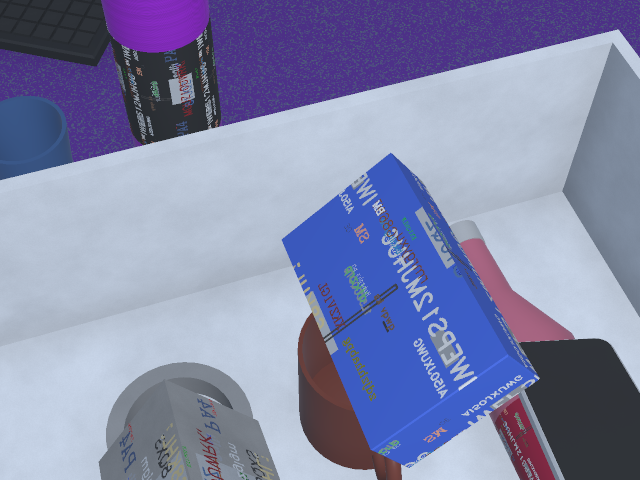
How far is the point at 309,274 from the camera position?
0.61 m

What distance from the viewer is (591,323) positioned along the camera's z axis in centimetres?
73.6

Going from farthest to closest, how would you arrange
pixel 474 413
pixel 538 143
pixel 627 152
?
pixel 538 143, pixel 627 152, pixel 474 413

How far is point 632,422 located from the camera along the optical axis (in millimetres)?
574

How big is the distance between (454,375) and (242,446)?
140 millimetres

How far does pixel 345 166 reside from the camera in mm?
686

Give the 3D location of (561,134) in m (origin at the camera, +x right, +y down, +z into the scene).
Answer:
(0.185, -0.081, 0.743)

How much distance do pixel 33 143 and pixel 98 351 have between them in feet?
0.57

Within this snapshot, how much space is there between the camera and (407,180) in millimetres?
594

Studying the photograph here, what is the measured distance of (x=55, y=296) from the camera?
69.5 cm

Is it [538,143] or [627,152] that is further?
[538,143]

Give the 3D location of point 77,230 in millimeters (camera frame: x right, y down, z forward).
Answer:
(-161, -6, 646)

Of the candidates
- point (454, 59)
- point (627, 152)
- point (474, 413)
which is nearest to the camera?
point (474, 413)

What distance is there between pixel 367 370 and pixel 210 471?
103mm

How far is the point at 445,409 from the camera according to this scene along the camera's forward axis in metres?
0.52

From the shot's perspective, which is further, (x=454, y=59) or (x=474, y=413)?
(x=454, y=59)

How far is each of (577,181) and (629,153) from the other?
0.09m

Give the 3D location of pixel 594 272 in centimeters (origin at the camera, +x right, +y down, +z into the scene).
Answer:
(21.6, 2.6, 76.3)

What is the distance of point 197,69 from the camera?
72.5 centimetres

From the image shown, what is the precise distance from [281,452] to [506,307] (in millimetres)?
186

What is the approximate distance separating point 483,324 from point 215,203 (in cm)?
23.1

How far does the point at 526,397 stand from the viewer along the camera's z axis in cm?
59.0

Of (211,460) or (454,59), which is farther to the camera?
(454,59)
